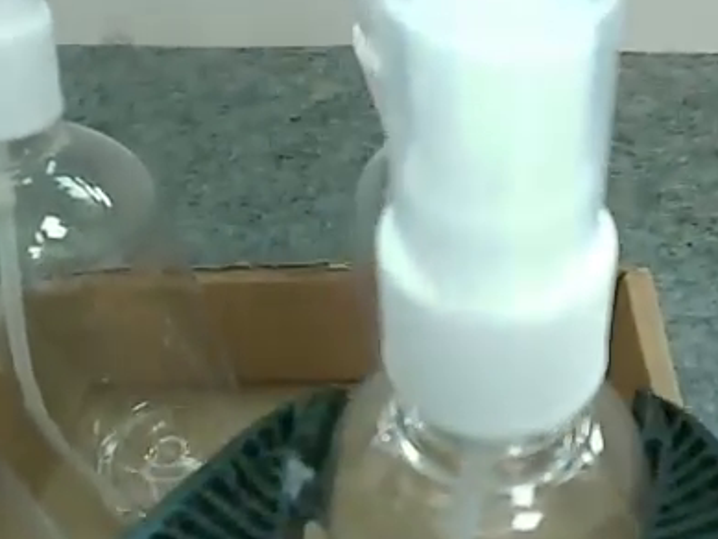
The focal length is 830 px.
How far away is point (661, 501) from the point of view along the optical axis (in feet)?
0.31

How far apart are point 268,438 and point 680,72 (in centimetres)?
24.7

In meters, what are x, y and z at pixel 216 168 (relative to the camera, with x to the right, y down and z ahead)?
(-0.049, -0.035, 0.293)

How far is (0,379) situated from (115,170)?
8.0 centimetres

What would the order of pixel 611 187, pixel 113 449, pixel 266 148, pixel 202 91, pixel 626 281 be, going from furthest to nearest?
1. pixel 202 91
2. pixel 266 148
3. pixel 611 187
4. pixel 113 449
5. pixel 626 281

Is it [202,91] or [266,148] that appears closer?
[266,148]

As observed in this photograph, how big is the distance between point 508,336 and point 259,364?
0.15m

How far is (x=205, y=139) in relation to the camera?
305mm

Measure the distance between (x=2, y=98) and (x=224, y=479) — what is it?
7.0cm

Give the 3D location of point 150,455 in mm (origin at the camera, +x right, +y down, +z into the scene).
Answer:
(-51, 46, 214)

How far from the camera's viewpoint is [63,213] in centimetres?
15.2

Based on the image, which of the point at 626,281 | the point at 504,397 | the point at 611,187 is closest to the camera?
the point at 504,397

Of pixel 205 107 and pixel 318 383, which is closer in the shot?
pixel 318 383

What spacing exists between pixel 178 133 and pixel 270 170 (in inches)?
1.71

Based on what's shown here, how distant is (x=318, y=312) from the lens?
20.7cm

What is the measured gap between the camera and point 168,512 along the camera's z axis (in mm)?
94

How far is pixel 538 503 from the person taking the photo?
9.3 centimetres

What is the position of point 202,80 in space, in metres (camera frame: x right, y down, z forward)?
(-0.060, -0.074, 0.331)

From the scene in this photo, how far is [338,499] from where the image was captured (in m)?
0.10

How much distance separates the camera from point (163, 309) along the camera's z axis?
197mm

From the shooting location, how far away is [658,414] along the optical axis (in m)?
0.11

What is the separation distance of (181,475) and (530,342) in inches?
5.90

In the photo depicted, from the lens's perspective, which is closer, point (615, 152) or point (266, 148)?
point (615, 152)
